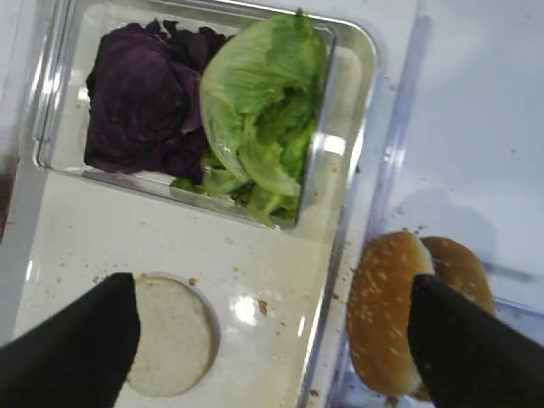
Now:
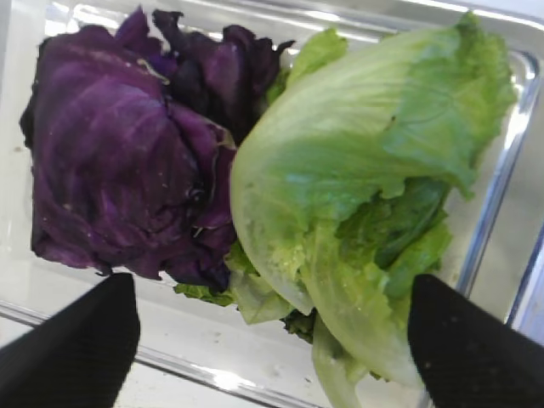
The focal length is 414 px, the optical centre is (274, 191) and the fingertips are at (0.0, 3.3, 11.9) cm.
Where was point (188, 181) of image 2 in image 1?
[178, 97]
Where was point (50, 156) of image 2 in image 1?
[107, 90]
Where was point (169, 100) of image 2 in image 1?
[169, 57]
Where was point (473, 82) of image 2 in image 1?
[306, 40]
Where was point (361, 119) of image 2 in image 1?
[255, 53]
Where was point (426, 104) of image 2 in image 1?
[286, 50]
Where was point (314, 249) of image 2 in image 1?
[244, 136]
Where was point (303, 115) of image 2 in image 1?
[230, 54]
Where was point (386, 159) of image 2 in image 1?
[270, 76]
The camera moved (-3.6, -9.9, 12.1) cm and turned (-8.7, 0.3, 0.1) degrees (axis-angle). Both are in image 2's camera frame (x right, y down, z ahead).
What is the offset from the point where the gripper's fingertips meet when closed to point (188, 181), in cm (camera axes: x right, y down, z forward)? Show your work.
Same point in image 1: (178, 97)
Lens distortion: small
Corrected for the turn = (178, 97) rotated by (8.7, -0.3, -0.1) degrees = (171, 28)
Shift in y = 28 - 181 = -153 px
Pixels from centre = 28 - 191 = -163 px
Depth = (focal length * move down - pixels from centre * move ahead) / shift = (414 * (-9.9) - (-163) * 12.1) / (-153) = (-4098.6 - (-1972.3)) / (-153) = -2126.3 / (-153) = 13.9 cm
Right of the camera = (x - centre x) * depth / focal length = (188 - 274) * 13.9 / 414 = -2.9 cm
Down from the camera = (y - centre y) * depth / focal length = (181 - 191) * 13.9 / 414 = -0.3 cm
Offset = (right, down, depth) - fingertips = (-2.9, -0.3, 13.9) - (0.0, 3.3, 11.9) = (-2.9, -3.6, 2.0) cm
Between the fingers? no
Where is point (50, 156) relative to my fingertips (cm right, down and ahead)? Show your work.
Same point in image 1: (107, 90)
Lens distortion: small
Corrected for the turn = (107, 90) rotated by (8.7, -0.3, -0.1) degrees = (96, 20)
Shift in y = 20 - 156 = -136 px
Pixels from centre = 20 - 191 = -171 px
Depth = (focal length * move down - pixels from centre * move ahead) / shift = (414 * (-9.9) - (-171) * 12.1) / (-136) = (-4098.6 - (-2069.1)) / (-136) = -2029.5 / (-136) = 14.9 cm
Right of the camera = (x - centre x) * depth / focal length = (50 - 274) * 14.9 / 414 = -8.1 cm
Down from the camera = (y - centre y) * depth / focal length = (156 - 191) * 14.9 / 414 = -1.3 cm
Offset = (right, down, depth) - fingertips = (-8.1, -1.3, 14.9) - (0.0, 3.3, 11.9) = (-8.1, -4.6, 3.0) cm
Between the fingers? no
